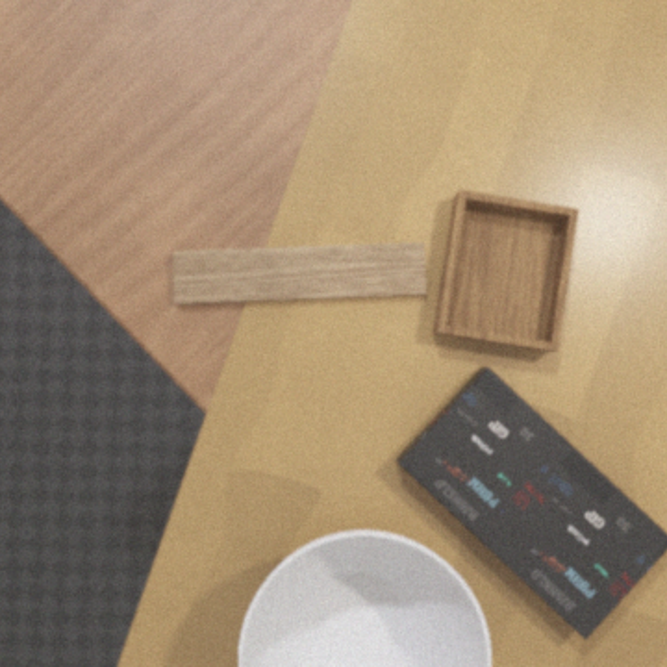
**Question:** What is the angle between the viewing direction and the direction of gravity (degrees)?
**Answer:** 3

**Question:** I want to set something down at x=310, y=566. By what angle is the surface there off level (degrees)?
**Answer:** 55

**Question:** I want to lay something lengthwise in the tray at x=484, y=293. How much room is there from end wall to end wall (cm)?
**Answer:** 6.5

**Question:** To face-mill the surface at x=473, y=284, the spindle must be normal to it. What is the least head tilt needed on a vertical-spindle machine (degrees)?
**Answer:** 0

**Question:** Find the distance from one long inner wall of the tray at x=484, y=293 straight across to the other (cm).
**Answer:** 5.3

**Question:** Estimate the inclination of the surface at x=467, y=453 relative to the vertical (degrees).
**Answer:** 90

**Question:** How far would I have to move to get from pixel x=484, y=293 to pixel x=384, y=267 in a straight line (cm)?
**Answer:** 5.4

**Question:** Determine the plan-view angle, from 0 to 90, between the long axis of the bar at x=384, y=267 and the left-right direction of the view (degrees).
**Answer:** 2

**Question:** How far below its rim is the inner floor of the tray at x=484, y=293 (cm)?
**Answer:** 1.2

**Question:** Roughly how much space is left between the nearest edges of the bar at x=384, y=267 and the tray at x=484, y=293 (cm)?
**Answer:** 0.7

